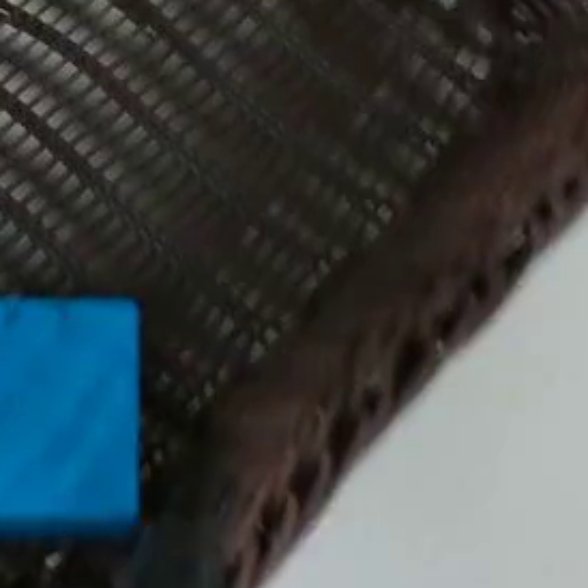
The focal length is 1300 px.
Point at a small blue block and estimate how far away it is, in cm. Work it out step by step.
Pixel: (26, 410)
Endpoints: (24, 299), (24, 535)
Size in pixels = 535 - 299 = 236 px
True size ~ 5.7 cm
Distance = focal length * true size / size in pixels = 1300 * 5.7 / 236 = 31.4 cm
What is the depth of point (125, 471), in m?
0.311
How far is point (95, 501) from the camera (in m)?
0.307
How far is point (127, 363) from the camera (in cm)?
31.9
